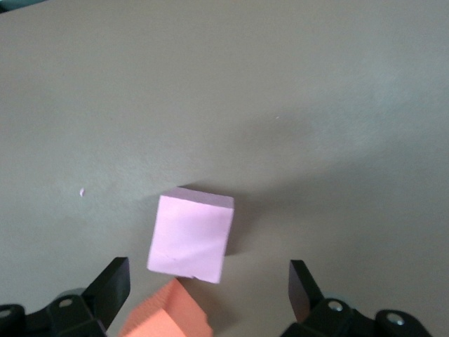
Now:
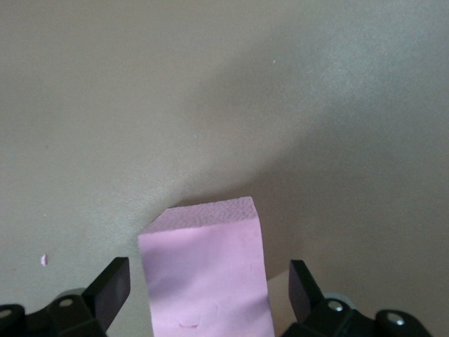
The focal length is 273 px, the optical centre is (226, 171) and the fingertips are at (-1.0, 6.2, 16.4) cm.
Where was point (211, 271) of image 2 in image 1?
[195, 230]
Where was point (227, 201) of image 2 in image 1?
[217, 195]
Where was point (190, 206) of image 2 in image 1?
[192, 190]
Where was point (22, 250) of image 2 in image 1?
[69, 180]
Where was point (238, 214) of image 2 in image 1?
[222, 204]
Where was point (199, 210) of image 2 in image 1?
[198, 194]
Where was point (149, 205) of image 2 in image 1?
[165, 180]
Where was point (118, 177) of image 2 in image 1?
[150, 155]
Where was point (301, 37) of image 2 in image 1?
[299, 108]
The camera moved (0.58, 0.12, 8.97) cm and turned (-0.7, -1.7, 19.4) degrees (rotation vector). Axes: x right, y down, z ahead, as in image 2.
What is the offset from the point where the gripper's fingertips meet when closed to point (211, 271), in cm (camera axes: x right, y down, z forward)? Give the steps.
Same point in image 1: (195, 230)
Lens distortion: small
With the camera's turn undone = (195, 230) rotated by (0.7, 1.7, -19.4) degrees = (224, 232)
Parallax in y = 232 − 271 = -39 px
Pixels from centre = 232 − 171 = 61 px
Depth = (focal length × move down − pixels from centre × move ahead) ÷ parallax = (273 × 0.12 − 61 × 8.97) ÷ (-39) = (32.76 − 547.17) ÷ (-39) = -514.41 ÷ (-39) = 13.2 cm
Right of the camera = (x − centre x) × depth ÷ focal length = (211 − 226) × 13.2 ÷ 273 = -0.7 cm
Down from the camera = (y − centre y) × depth ÷ focal length = (271 − 171) × 13.2 ÷ 273 = 4.8 cm
From the fingertips = (right, down, depth) − fingertips = (-0.7, 4.8, 13.2) − (-1.0, 6.2, 16.4) = (0.3, -1.4, -3.2) cm
Is that point where the fingertips would close? maybe
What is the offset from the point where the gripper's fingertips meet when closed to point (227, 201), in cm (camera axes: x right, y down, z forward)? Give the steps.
Same point in image 1: (217, 195)
Lens distortion: small
With the camera's turn undone = (217, 195) rotated by (0.7, 1.7, -19.4) degrees = (233, 192)
Parallax in y = 192 − 201 = -9 px, too small to triangulate
Estimated depth ≈ 18.3 cm
Right of the camera = (x − centre x) × depth ÷ focal length = (227 − 226) × 18.3 ÷ 273 = 0.1 cm
Down from the camera = (y − centre y) × depth ÷ focal length = (201 − 171) × 18.3 ÷ 273 = 2.0 cm
From the fingertips = (right, down, depth) − fingertips = (0.1, 2.0, 18.3) − (-1.0, 6.2, 16.4) = (1.1, -4.2, 1.9) cm
Is that point where the fingertips would close? no
